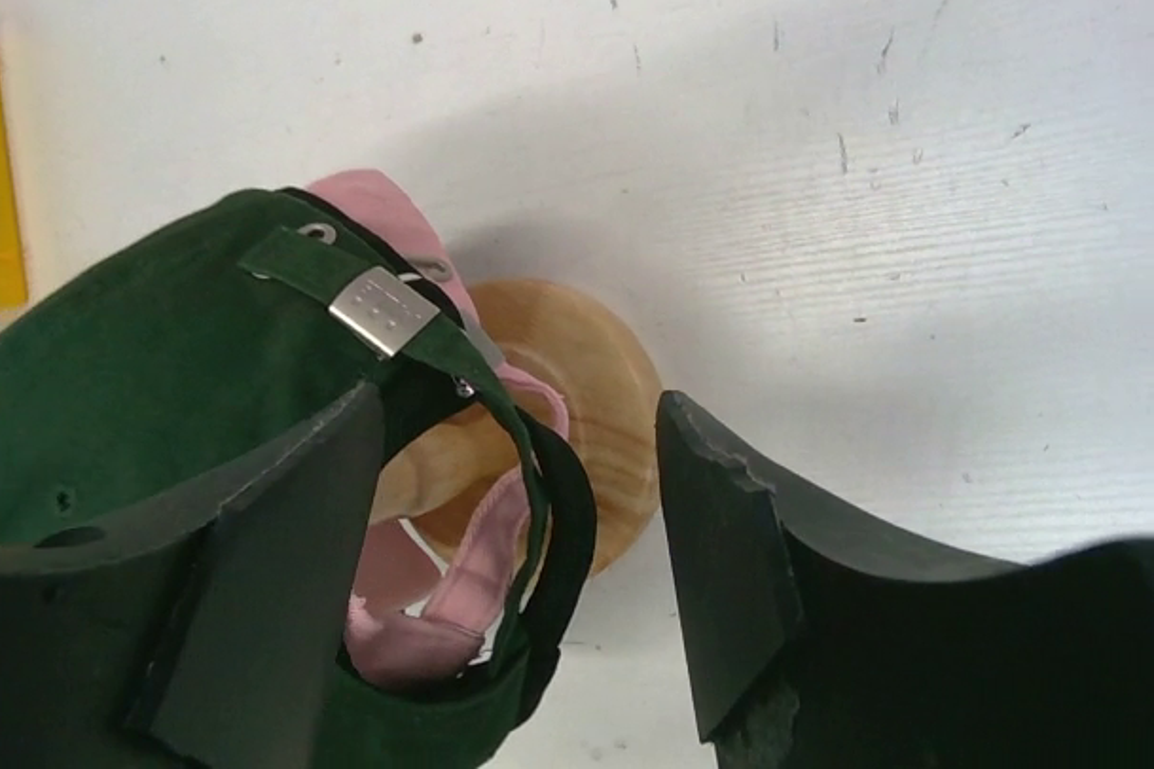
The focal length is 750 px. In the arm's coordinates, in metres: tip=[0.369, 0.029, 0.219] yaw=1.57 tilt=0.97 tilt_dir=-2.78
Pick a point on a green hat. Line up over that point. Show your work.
Green hat: at (213, 341)
Spot straight below the gripper: (742, 363)
Offset right in the image ≈ -0.077 m
Offset up in the image ≈ 0.011 m
Image right, in the arm's axes = (cos(yaw), sin(yaw)) = (cos(1.57), sin(1.57)) = (0.001, 1.000)
Image up, in the arm's axes = (-sin(yaw), cos(yaw)) = (-1.000, 0.001)
Move = offset right × image right + offset up × image up = -0.077 × (0.001, 1.000) + 0.011 × (-1.000, 0.001) = (-0.011, -0.077) m
Goal = tip + move = (0.369, 0.029) + (-0.011, -0.077) = (0.358, -0.048) m
Length of the move = √((-0.011)² + (-0.077)²) = 0.078 m
Lined up to begin with (within 0.02 m)? 0.078 ≥ 0.02, so no
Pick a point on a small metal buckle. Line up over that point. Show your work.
Small metal buckle: at (378, 305)
Spot straight below the gripper: (742, 363)
Offset right in the image ≈ -0.045 m
Offset up in the image ≈ 0.020 m
Image right, in the arm's axes = (cos(yaw), sin(yaw)) = (cos(1.57), sin(1.57)) = (0.001, 1.000)
Image up, in the arm's axes = (-sin(yaw), cos(yaw)) = (-1.000, 0.001)
Move = offset right × image right + offset up × image up = -0.045 × (0.001, 1.000) + 0.020 × (-1.000, 0.001) = (-0.020, -0.045) m
Goal = tip + move = (0.369, 0.029) + (-0.020, -0.045) = (0.349, -0.016) m
Length of the move = √((-0.020)² + (-0.045)²) = 0.049 m
Lined up to begin with (within 0.02 m)? 0.049 ≥ 0.02, so no
